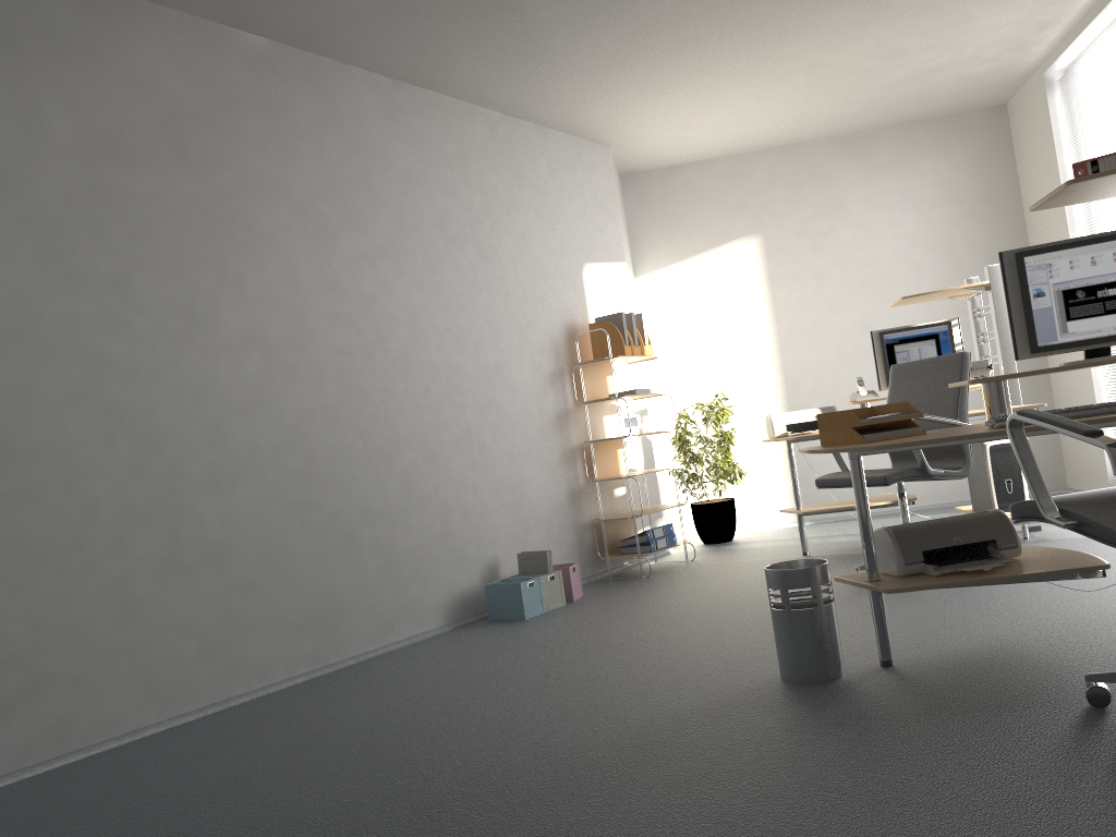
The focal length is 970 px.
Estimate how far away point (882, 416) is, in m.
3.224
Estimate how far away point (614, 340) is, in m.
6.210
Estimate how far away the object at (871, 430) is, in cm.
332.8
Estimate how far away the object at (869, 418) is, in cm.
332.9
